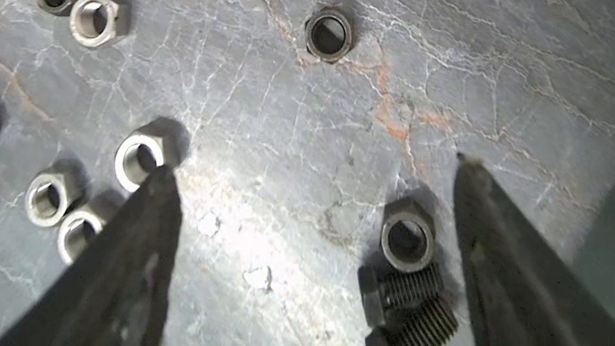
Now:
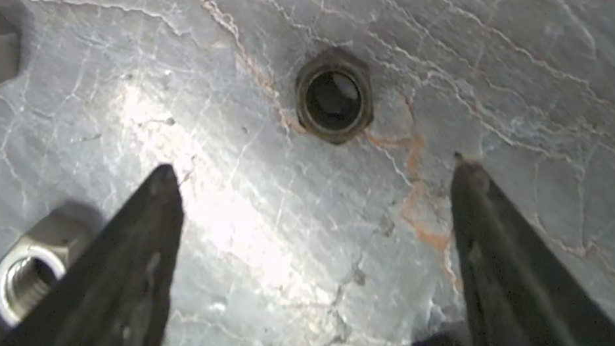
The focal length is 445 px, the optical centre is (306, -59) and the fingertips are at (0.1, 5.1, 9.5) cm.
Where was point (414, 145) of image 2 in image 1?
[383, 70]
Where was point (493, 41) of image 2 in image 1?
out of view
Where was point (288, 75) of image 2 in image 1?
[301, 27]
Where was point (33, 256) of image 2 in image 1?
[141, 142]
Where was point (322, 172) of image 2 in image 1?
[324, 89]
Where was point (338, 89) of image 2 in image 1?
[329, 29]
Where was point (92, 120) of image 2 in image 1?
[176, 61]
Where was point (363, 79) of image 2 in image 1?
[348, 26]
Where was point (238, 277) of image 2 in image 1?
[270, 163]
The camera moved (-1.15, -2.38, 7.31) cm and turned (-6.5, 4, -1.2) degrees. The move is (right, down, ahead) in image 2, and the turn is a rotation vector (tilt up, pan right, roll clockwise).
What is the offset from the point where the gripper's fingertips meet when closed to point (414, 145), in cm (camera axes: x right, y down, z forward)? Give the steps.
In image 1: (383, 70)
Lens distortion: small
Corrected for the turn = (383, 70) rotated by (6.5, -4, 1.2) degrees = (348, 17)
Parallax in y = 17 - 145 = -128 px
Pixels from centre = 17 - (-59) = 76 px
Depth = (focal length * move down - pixels from centre * move ahead) / parallax = (445 * (-2.38) - 76 * 7.31) / (-128) = (-1059.1 - 555.56) / (-128) = -1614.66 / (-128) = 12.6 cm
Right of the camera: about 3.1 cm
Down from the camera: about 5.4 cm
Offset = (right, down, depth) - fingertips = (3.1, 5.4, 12.6) - (0.1, 5.1, 9.5) = (3.0, 0.3, 3.1) cm
Between the fingers? no
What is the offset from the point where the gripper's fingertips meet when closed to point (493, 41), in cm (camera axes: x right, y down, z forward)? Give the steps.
In image 1: out of view, so can't triangulate
Estimated depth: about 12.5 cm
Right of the camera: about 5.3 cm
Down from the camera: about 2.6 cm
Offset = (right, down, depth) - fingertips = (5.3, 2.6, 12.5) - (0.1, 5.1, 9.5) = (5.2, -2.5, 3.0) cm
Between the fingers? no
